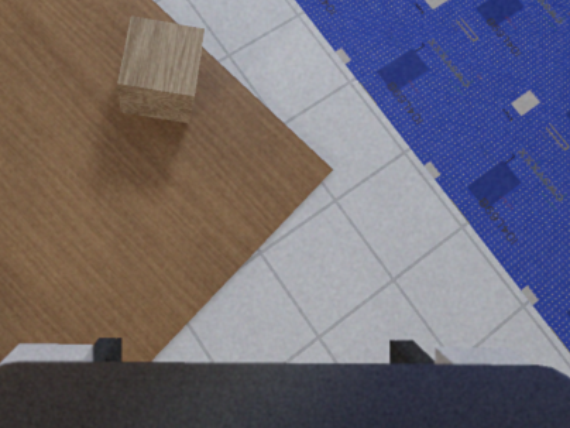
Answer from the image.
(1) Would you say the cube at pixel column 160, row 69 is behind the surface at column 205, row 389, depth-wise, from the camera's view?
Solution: yes
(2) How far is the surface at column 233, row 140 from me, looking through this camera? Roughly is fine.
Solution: 29 cm
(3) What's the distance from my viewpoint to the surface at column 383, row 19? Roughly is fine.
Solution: 132 cm
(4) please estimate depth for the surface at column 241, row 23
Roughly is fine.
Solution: 31 cm
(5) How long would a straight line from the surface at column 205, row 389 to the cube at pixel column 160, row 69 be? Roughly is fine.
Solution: 20 cm
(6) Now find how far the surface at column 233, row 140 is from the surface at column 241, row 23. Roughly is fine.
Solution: 7 cm
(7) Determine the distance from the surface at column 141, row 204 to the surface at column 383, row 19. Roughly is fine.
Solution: 116 cm
